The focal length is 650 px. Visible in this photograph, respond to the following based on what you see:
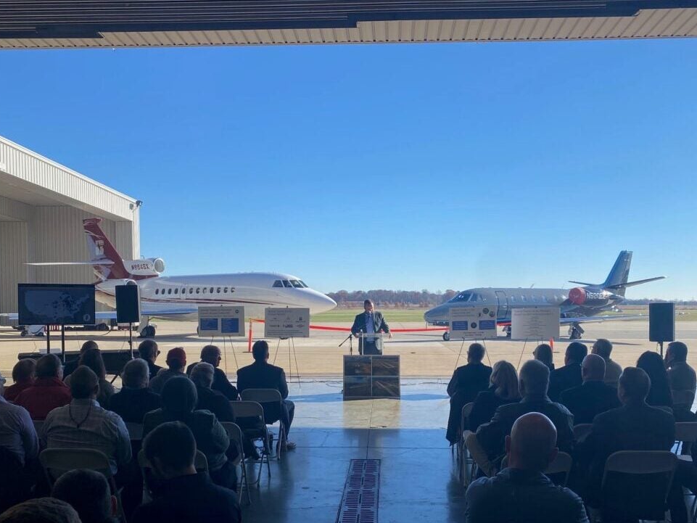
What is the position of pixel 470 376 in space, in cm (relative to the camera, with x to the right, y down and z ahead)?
(117, 111, 624)

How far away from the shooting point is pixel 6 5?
664 centimetres

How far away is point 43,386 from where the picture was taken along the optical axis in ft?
16.3

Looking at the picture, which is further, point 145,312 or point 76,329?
point 76,329

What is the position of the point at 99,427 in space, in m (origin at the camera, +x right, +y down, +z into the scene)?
(-1.53, 1.02, 4.03)

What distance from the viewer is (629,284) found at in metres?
31.6

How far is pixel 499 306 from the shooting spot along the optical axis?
92.9 ft

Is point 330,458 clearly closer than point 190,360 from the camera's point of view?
Yes

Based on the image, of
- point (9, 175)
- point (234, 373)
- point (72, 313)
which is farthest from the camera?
point (9, 175)

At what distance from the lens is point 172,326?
41809 mm

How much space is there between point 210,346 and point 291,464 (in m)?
1.44

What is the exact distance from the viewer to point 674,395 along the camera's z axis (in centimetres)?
612

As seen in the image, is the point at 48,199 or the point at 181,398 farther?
the point at 48,199

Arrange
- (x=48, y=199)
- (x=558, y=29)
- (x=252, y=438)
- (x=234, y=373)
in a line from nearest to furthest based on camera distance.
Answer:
(x=252, y=438) → (x=558, y=29) → (x=234, y=373) → (x=48, y=199)

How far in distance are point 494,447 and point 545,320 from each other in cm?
633

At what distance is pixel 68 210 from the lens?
36.9 metres

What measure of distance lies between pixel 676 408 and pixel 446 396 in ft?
15.7

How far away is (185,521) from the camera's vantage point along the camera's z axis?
250 centimetres

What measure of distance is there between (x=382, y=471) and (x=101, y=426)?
295 cm

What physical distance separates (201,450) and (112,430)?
558mm

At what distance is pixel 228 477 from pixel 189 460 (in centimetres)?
193

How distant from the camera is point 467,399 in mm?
6117

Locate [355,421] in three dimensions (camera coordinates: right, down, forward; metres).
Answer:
(0.09, 2.09, 8.51)
